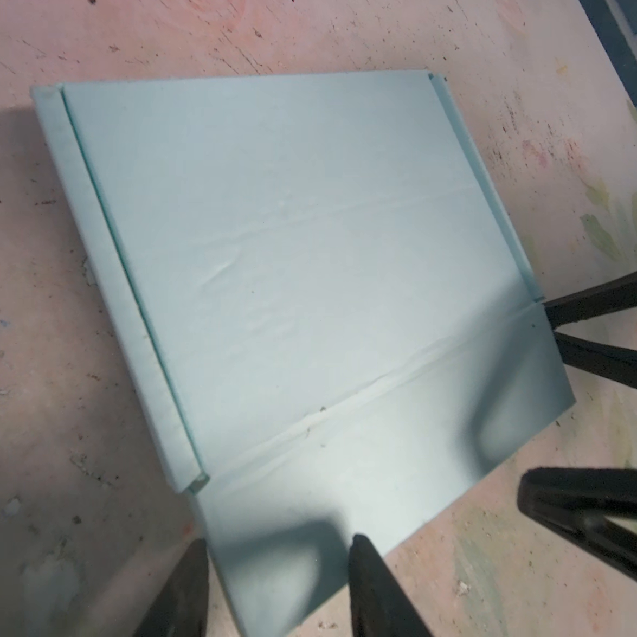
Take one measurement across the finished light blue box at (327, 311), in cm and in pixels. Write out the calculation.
Physical size: about 14.4 cm
Edge pixels: (243, 77), (408, 536)
Size in pixels = sqrt((408 - 243)^2 + (536 - 77)^2) = 488 px
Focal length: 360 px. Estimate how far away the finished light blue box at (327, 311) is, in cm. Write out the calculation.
Distance from the camera = focal length * physical size / size in pixels = 360 * 14.4 / 488 = 10.6 cm
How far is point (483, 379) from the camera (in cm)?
13.2
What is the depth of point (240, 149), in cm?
11.3
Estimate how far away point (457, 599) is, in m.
0.161
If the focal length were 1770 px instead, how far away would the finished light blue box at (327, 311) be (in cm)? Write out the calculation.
Distance from the camera = focal length * physical size / size in pixels = 1770 * 14.4 / 488 = 52.2 cm
